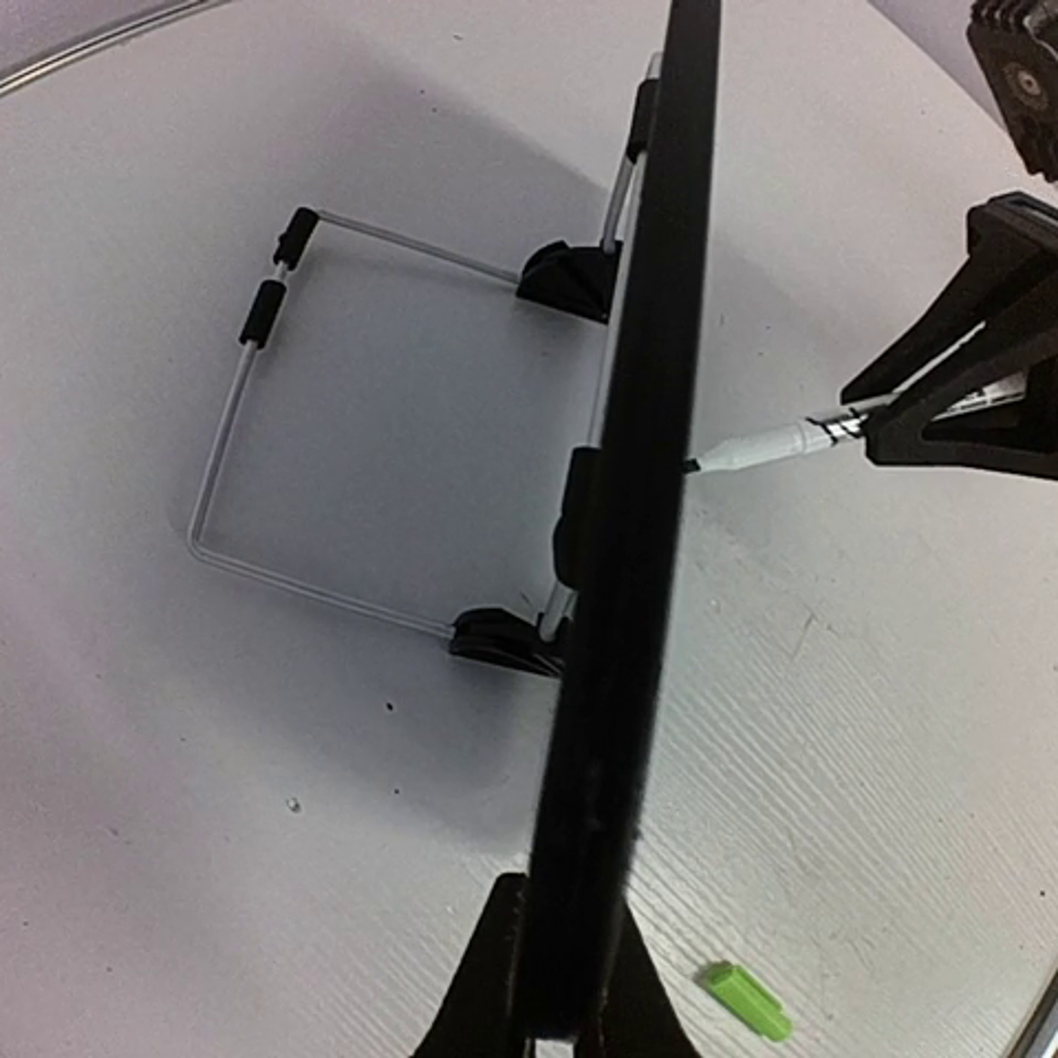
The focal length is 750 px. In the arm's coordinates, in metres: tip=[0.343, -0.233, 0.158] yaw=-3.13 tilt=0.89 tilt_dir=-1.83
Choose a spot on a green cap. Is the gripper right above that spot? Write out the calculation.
Green cap: at (726, 981)
Going straight down, the gripper lands at: (422, 848)
Error right in the picture: about 0.110 m
Error up in the picture: about -0.054 m
Picture right, in the arm's axes = (cos(yaw), sin(yaw)) = (cos(-3.13), sin(-3.13)) = (-1.000, -0.012)
Picture up, in the arm's axes = (-sin(yaw), cos(yaw)) = (0.012, -1.000)
Move = error right * picture right + error up * picture up = 0.110 * (-1.000, -0.012) + (-0.054) * (0.012, -1.000) = (-0.111, 0.053) m
Target = tip + move = (0.343, -0.233) + (-0.111, 0.053) = (0.232, -0.180) m
Distance to move = sqrt((-0.111)^2 + 0.053^2) = 0.123 m
Lined up (within 0.02 m)? 0.123 >= 0.02, so no
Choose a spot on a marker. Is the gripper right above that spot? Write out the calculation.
Marker: at (825, 430)
Going straight down, the gripper lands at: (422, 848)
Error right in the picture: about 0.084 m
Error up in the picture: about 0.105 m
Picture right, in the arm's axes = (cos(yaw), sin(yaw)) = (cos(-3.13), sin(-3.13)) = (-1.000, -0.012)
Picture up, in the arm's axes = (-sin(yaw), cos(yaw)) = (0.012, -1.000)
Move = error right * picture right + error up * picture up = 0.084 * (-1.000, -0.012) + 0.105 * (0.012, -1.000) = (-0.083, -0.106) m
Target = tip + move = (0.343, -0.233) + (-0.083, -0.106) = (0.260, -0.339) m
Distance to move = sqrt((-0.083)^2 + (-0.106)^2) = 0.135 m
Lined up (within 0.02 m)? 0.135 >= 0.02, so no
